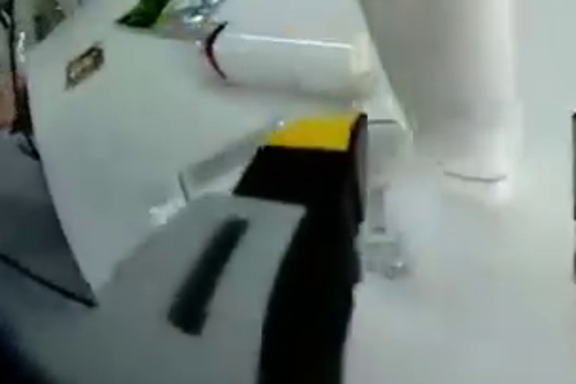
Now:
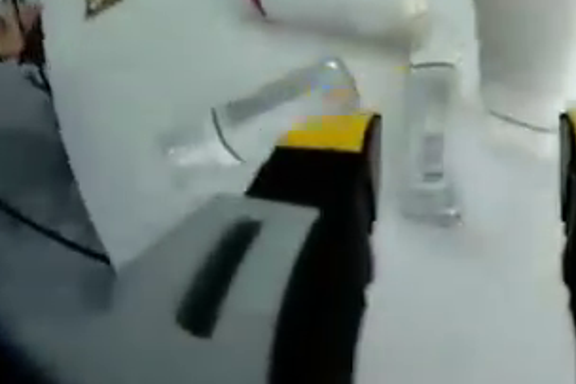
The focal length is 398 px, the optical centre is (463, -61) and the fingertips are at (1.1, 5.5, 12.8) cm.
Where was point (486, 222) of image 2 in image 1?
[435, 271]
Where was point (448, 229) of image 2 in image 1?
[396, 280]
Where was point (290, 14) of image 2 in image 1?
[249, 76]
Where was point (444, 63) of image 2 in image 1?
[389, 120]
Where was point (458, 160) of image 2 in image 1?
[404, 213]
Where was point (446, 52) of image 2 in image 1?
[391, 108]
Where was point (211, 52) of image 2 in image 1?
[177, 116]
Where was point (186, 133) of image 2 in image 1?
[158, 193]
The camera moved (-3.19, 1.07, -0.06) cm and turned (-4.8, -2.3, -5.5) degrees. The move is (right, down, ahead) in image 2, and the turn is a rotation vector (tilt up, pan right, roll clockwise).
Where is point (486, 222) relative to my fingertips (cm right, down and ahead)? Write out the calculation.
Match in image 1: (435, 271)
Lens distortion: too large to triangulate
Depth by eye ~ 15.1 cm
Right of the camera ~ 1.0 cm
Down from the camera ~ 13.3 cm
From the fingertips = (right, down, depth) - fingertips = (1.0, 13.3, 15.1) - (1.1, 5.5, 12.8) = (-0.1, 7.8, 2.3) cm
Would closing now pinch that exact spot? no
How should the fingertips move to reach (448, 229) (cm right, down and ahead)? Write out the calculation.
Match in image 1: (396, 280)
Lens distortion: too large to triangulate
Depth by eye ~ 14.8 cm
Right of the camera ~ -0.7 cm
Down from the camera ~ 13.5 cm
From the fingertips = (right, down, depth) - fingertips = (-0.7, 13.5, 14.8) - (1.1, 5.5, 12.8) = (-1.8, 8.0, 2.0) cm
Would closing now pinch that exact spot? no
